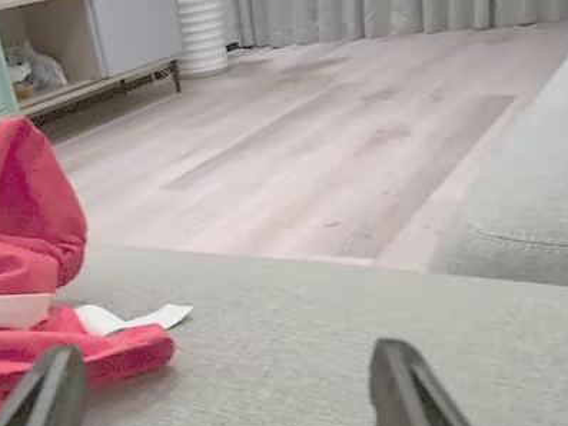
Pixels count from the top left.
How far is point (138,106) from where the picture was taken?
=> 9.9 feet
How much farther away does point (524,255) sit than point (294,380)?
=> 0.8 feet
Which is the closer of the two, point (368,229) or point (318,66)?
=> point (368,229)
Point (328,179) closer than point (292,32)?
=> yes
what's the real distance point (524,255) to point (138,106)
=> 8.7 feet
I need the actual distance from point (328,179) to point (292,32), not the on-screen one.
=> 8.1 feet
